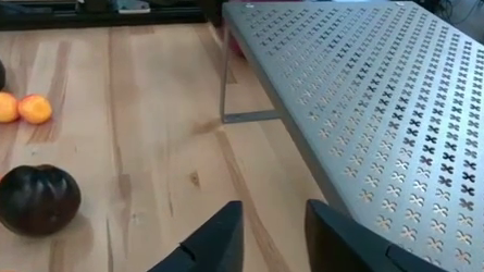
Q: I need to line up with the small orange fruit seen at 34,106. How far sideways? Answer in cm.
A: Left 24.5 cm.
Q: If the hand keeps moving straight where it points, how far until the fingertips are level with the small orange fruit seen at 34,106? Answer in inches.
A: Roughly 11.2 in.
